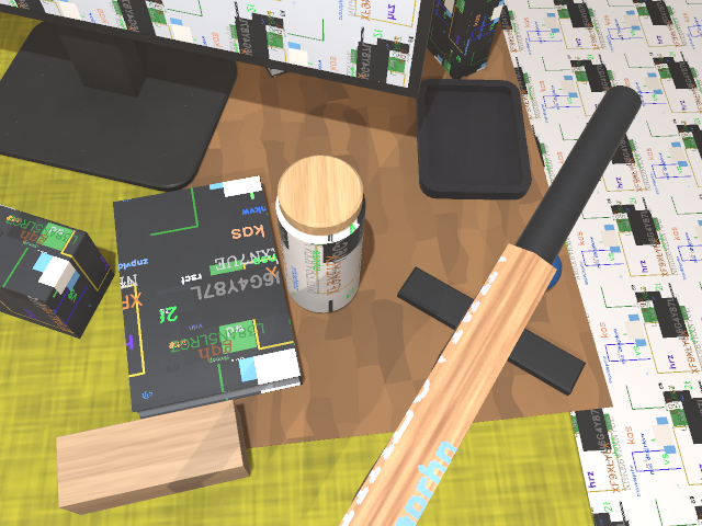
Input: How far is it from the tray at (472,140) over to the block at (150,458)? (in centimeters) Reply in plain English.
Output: The Euclidean distance from the tray at (472,140) to the block at (150,458) measures 40.5 centimeters.
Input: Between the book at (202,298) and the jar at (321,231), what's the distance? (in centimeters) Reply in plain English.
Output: A straight line from the book at (202,298) to the jar at (321,231) would be 15.2 centimeters long.
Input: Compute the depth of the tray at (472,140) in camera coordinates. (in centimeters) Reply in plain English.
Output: The distance between the lens and the tray at (472,140) is 65.3 centimeters.
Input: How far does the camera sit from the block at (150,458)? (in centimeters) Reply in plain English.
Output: In this image, the depth of the block at (150,458) is roughly 47.0 centimeters.
